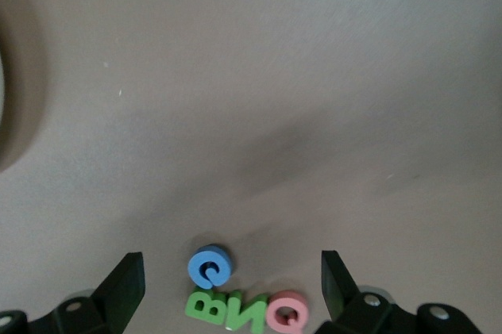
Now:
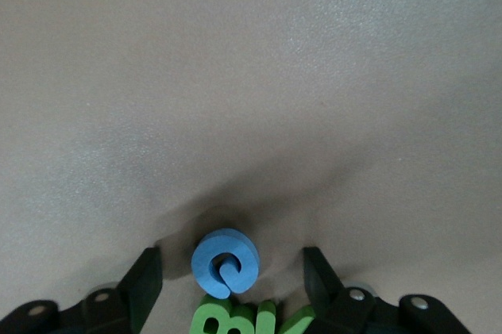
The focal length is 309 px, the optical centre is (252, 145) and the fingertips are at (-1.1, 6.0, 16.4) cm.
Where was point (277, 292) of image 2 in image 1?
[242, 285]
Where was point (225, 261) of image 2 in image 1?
[209, 266]
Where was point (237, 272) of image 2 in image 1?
[216, 273]
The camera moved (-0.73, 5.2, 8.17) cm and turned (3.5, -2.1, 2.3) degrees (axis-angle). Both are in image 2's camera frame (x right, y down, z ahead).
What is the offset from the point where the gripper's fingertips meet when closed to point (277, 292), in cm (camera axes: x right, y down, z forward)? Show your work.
In image 1: (242, 285)
Lens distortion: small
With the camera's turn undone = (242, 285) rotated by (-3.5, 2.1, -2.3) degrees = (259, 308)
Disparity in x = 259 − 277 = -18 px
Pixels from centre = 259 − 252 = 7 px
Depth = (focal length × move right − pixels from centre × move ahead) / disparity = (309 × (-0.73) − 7 × 8.17) / (-18) = (-225.57 − 57.19) / (-18) = -282.76 / (-18) = 15.7 cm
Right of the camera = (x − centre x) × depth / focal length = (277 − 252) × 15.7 / 309 = 1.3 cm
Down from the camera = (y − centre y) × depth / focal length = (292 − 145) × 15.7 / 309 = 7.5 cm
Offset = (right, down, depth) − fingertips = (1.3, 7.5, 15.7) − (-1.1, 6.0, 16.4) = (2.4, 1.5, -0.7) cm
Between the fingers? maybe
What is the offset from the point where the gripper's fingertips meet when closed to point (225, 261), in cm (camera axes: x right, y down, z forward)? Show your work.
In image 1: (209, 266)
Lens distortion: small
With the camera's turn undone = (209, 266) rotated by (-3.5, 2.1, -2.3) degrees = (225, 289)
Disparity in y = 289 − 261 = 28 px
Pixels from centre = 289 − 145 = 144 px
Depth = (focal length × move down − pixels from centre × move ahead) / disparity = (309 × 5.2 − 144 × 8.17) / 28 = (1606.8 − 1176.48) / 28 = 430.32 / 28 = 15.4 cm
Right of the camera = (x − centre x) × depth / focal length = (225 − 252) × 15.4 / 309 = -1.3 cm
Down from the camera = (y − centre y) × depth / focal length = (261 − 145) × 15.4 / 309 = 5.8 cm
Offset = (right, down, depth) − fingertips = (-1.3, 5.8, 15.4) − (-1.1, 6.0, 16.4) = (-0.2, -0.2, -1.0) cm
Between the fingers? yes
